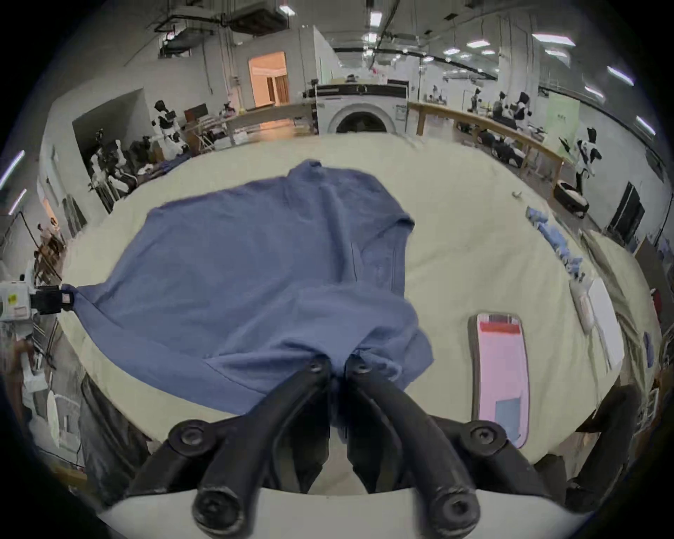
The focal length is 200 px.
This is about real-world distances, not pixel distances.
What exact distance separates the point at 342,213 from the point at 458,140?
4.974 meters

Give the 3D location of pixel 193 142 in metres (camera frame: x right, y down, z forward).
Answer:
(-3.098, -2.751, 3.001)

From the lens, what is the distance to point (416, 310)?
213 mm

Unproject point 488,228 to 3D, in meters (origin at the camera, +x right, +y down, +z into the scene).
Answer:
(0.288, -0.078, 0.303)

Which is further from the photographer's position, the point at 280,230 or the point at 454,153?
the point at 454,153

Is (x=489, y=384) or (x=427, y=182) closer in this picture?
(x=489, y=384)

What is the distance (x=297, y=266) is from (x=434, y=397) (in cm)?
22.2

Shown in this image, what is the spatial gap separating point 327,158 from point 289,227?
34.2cm

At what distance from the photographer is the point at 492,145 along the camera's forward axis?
2666mm

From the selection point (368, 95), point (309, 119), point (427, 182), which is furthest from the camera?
point (309, 119)

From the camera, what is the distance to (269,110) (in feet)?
3.623

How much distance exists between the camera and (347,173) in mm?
399

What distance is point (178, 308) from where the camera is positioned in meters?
0.216

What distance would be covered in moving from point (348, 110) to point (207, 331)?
4.546 ft

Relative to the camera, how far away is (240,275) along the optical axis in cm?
25.2

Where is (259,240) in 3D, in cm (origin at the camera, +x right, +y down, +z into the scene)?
(-12.1, -4.6, 29.7)

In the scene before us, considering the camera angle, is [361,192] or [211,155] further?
[211,155]

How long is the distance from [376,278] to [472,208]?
0.295 m

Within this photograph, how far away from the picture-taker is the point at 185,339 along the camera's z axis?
0.620ft

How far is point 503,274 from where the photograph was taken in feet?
0.769

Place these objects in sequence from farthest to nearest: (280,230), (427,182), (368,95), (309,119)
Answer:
(309,119), (368,95), (427,182), (280,230)

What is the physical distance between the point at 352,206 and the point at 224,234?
0.231 meters

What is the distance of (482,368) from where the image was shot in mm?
154
